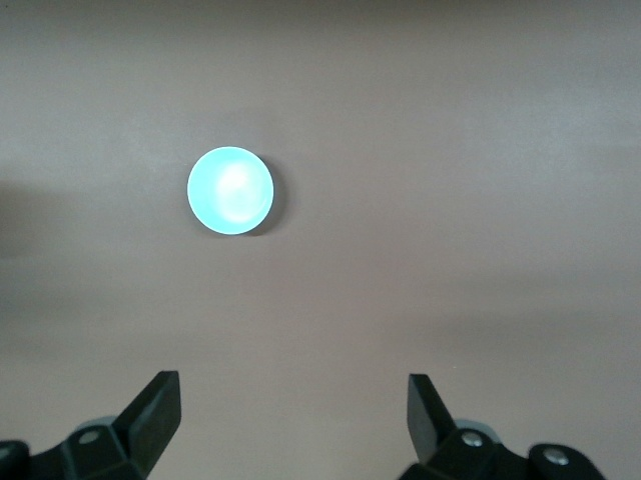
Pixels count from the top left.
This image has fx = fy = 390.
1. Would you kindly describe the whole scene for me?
A plain, greyish-beige surface fills the view, with soft shadows and faint reflections across it. A single round, light turquoise item sits towards the upper left, casting a small shadow to its right. Two dark gripper fingers reach in from the lower left and lower right corners.
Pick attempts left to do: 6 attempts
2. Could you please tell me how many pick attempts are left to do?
There are 6 attempts left to do.
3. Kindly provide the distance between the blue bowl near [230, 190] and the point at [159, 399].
45.8 centimetres
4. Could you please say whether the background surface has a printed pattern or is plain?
It looks plain, with no printed pattern.
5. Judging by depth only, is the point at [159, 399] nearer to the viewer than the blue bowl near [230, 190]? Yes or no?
Yes
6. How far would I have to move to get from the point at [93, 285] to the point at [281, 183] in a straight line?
33.7 centimetres
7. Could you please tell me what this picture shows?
The picture shows a round, pale turquoise object on a plain greyish surface, with two black gripper fingers at the bottom edge.
